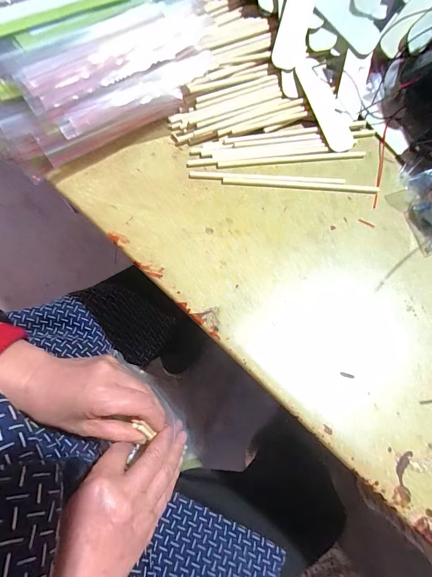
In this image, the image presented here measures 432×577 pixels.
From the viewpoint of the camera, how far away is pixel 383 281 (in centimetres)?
26.3

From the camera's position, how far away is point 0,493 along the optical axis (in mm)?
144

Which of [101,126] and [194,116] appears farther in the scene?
[194,116]

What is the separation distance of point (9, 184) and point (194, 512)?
50.08 inches

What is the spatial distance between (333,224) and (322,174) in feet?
0.183

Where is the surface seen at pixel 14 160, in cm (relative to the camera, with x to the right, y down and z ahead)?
(-19.0, -12.1, 28.5)

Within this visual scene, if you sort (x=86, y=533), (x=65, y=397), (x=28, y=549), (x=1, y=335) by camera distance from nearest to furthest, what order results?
1. (x=28, y=549)
2. (x=86, y=533)
3. (x=65, y=397)
4. (x=1, y=335)

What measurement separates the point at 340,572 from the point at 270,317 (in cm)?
68.4

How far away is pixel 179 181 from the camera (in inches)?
11.71

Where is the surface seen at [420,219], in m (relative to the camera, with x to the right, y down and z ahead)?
(0.188, -0.063, 0.277)

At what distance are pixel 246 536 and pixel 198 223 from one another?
363mm

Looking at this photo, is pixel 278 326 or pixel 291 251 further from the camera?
pixel 291 251

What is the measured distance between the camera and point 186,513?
340 millimetres

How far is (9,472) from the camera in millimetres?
147

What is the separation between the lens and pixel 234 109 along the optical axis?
0.314m

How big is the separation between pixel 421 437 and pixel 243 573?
0.898 ft

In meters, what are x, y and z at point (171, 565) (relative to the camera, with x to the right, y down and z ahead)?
(-0.048, 0.301, 0.327)

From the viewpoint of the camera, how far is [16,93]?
24.4 cm

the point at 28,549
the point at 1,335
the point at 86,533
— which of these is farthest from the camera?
the point at 1,335

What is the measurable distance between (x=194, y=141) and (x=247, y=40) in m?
0.130

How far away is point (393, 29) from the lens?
294 millimetres

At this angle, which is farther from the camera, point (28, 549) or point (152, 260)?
point (152, 260)

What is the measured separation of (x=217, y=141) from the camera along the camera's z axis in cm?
30.8
